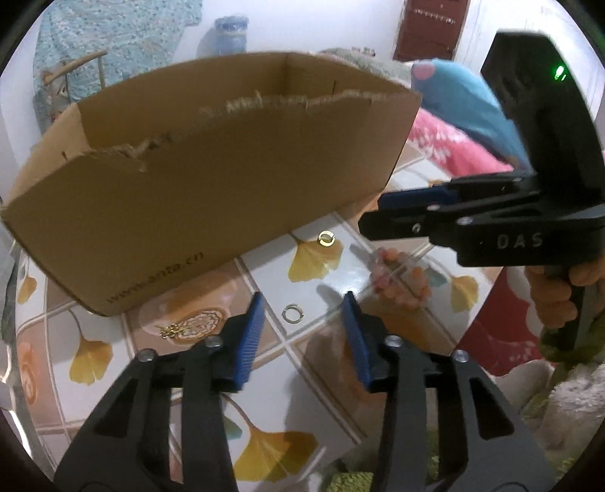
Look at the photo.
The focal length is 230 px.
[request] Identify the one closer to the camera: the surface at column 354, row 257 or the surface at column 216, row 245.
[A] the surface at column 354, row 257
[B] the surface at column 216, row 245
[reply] B
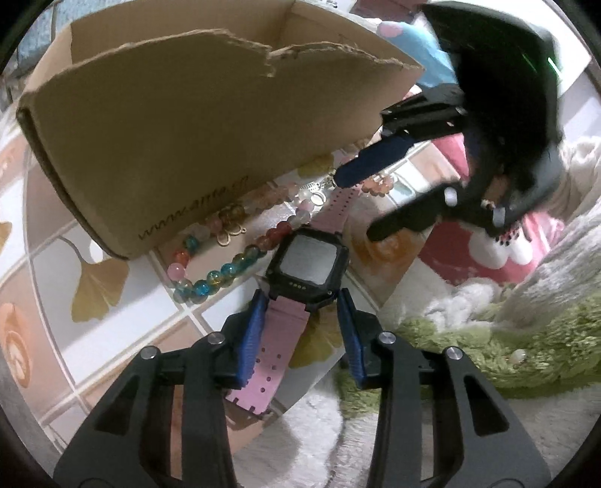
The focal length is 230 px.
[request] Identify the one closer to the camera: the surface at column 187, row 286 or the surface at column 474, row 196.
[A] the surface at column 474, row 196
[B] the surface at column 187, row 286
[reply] A
